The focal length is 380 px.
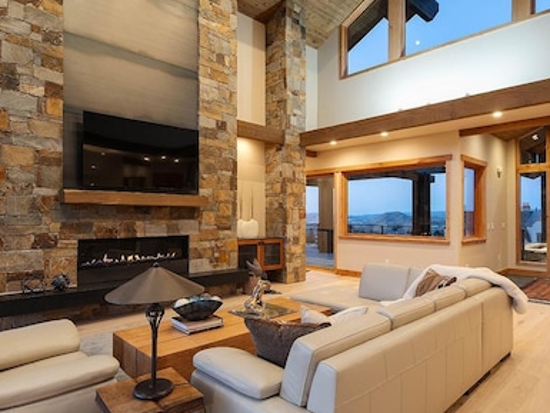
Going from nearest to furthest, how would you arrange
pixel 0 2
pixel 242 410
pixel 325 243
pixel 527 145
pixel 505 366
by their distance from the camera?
pixel 242 410 < pixel 505 366 < pixel 0 2 < pixel 527 145 < pixel 325 243

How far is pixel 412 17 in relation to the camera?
7305mm

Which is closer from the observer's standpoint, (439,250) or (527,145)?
(439,250)

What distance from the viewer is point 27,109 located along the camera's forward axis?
4293 mm

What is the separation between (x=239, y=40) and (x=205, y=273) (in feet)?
14.3

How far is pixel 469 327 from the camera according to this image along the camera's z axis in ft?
8.24

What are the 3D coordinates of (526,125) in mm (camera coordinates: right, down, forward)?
(3757, -1204, 5663)

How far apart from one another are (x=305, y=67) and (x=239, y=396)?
6.82m

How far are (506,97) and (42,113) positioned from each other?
5625 mm

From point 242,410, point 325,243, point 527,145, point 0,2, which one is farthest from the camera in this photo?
point 325,243

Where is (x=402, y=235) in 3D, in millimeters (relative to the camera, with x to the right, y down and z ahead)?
(2442, 558, 7241)

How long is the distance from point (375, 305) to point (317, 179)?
5.98 metres

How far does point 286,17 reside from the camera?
7.08 meters

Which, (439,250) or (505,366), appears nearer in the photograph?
(505,366)

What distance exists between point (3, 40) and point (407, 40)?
631 centimetres

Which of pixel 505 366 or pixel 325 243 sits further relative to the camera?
pixel 325 243

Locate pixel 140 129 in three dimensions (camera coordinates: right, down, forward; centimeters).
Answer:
(-175, -100, 508)

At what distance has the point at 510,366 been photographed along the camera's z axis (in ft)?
10.3

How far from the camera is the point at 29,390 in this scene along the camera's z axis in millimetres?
1727

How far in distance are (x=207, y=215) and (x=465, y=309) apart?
4.05 meters

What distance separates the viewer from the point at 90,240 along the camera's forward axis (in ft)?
15.8

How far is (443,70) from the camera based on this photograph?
258 inches

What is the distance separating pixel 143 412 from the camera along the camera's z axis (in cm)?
156
